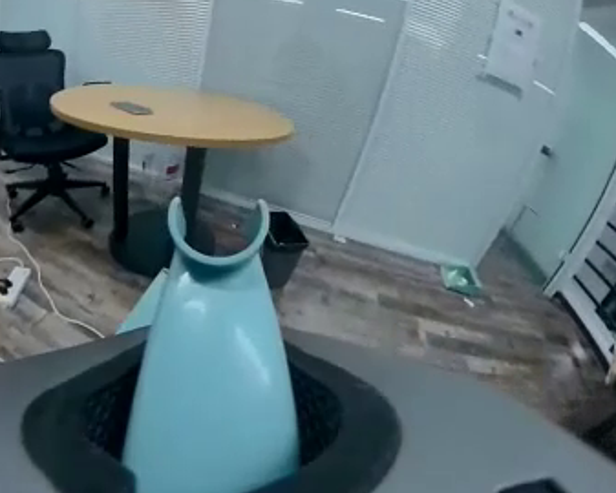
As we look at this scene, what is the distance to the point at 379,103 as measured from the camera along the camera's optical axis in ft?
4.82

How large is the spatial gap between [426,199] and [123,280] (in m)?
1.78

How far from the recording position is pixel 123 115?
2.015ft

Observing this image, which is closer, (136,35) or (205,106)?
(205,106)

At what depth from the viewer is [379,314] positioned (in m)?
1.45

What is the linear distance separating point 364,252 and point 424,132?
81.2 cm

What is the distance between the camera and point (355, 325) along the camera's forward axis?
1.34 meters

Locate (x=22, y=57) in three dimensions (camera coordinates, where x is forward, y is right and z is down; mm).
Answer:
(777, -1578, -1056)

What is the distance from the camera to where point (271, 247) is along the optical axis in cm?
117.9

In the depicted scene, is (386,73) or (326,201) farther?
(326,201)

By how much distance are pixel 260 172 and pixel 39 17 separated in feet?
7.15

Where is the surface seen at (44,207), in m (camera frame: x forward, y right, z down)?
(1.095, -1.463, -0.159)

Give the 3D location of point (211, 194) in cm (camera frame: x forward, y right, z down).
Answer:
(181.2, -66.0, -35.3)

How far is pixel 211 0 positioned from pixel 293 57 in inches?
23.27

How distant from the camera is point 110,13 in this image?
105.9 centimetres

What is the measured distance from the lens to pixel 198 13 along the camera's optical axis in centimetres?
114.2

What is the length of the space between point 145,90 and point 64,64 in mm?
833

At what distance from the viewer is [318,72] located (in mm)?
1371

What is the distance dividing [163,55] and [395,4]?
1.39 m

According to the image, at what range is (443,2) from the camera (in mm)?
1151

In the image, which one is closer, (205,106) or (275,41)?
(205,106)
